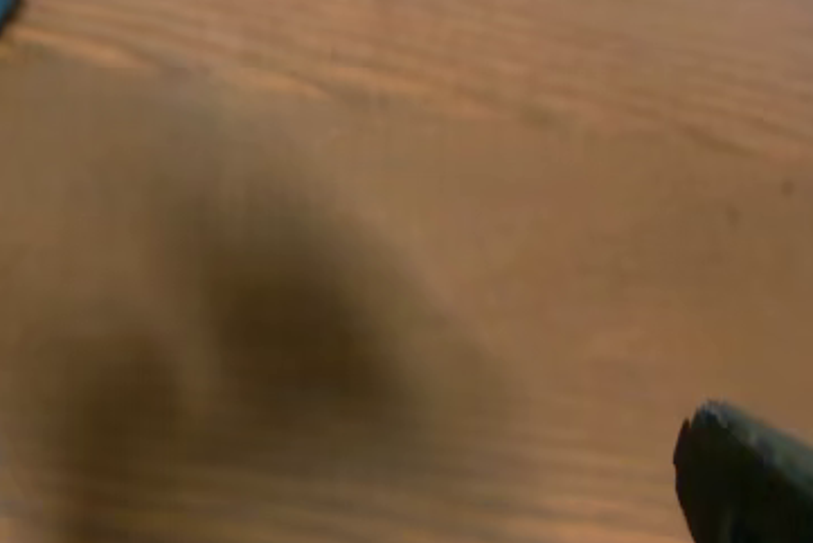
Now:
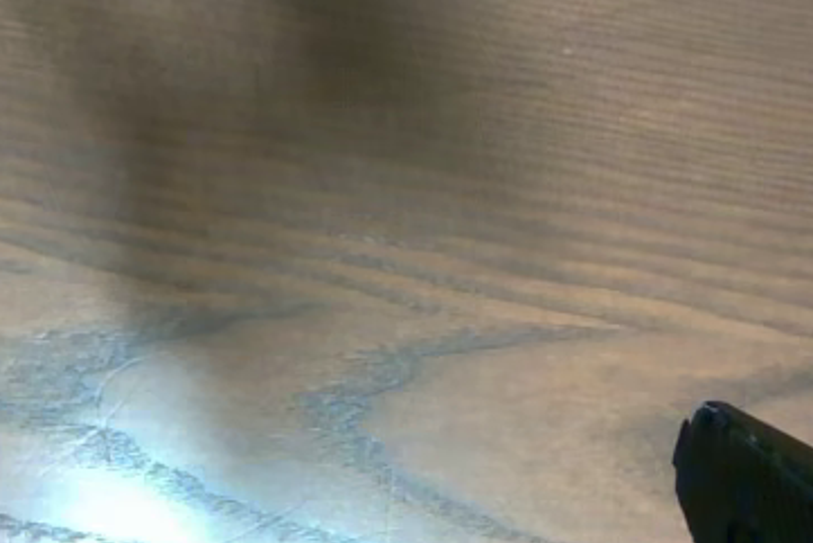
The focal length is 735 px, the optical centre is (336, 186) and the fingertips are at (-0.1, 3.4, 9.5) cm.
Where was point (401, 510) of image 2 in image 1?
out of view
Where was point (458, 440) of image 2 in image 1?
out of view
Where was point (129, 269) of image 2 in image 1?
[88, 527]
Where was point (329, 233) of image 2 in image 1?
[300, 478]
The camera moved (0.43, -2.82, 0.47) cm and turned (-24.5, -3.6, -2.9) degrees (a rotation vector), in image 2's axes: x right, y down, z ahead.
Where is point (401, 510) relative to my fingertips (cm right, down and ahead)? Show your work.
In image 1: out of view, so can't triangulate
Estimated depth ≈ 23.5 cm
Right of the camera = (x - centre x) · depth / focal length = (401 - 336) · 23.5 / 735 = 2.1 cm
Down from the camera = (y - centre y) · depth / focal length = (510 - 186) · 23.5 / 735 = 10.4 cm
From the fingertips = (right, down, depth) - fingertips = (2.1, 10.4, 23.5) - (-0.1, 3.4, 9.5) = (2.2, 7.0, 14.0) cm
Is that point where the fingertips would close? no
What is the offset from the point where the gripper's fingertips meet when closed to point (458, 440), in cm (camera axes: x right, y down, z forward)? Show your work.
In image 1: out of view, so can't triangulate
Estimated depth ≈ 24.0 cm
Right of the camera = (x - centre x) · depth / focal length = (458 - 336) · 24.0 / 735 = 4.0 cm
Down from the camera = (y - centre y) · depth / focal length = (440 - 186) · 24.0 / 735 = 8.3 cm
From the fingertips = (right, down, depth) - fingertips = (4.0, 8.3, 24.0) - (-0.1, 3.4, 9.5) = (4.1, 4.9, 14.5) cm
Is that point where the fingertips would close? no
